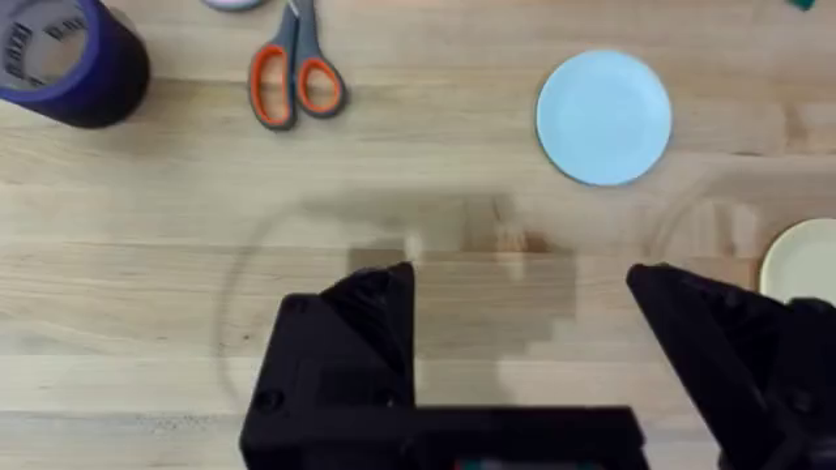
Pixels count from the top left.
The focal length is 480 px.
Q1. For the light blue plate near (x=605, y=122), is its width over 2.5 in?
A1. yes

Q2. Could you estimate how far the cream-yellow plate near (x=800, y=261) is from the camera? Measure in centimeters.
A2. 40.9 cm

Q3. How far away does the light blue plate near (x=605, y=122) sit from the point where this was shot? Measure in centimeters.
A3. 40.6 cm

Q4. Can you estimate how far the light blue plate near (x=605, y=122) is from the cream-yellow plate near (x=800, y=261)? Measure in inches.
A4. 8.2 in

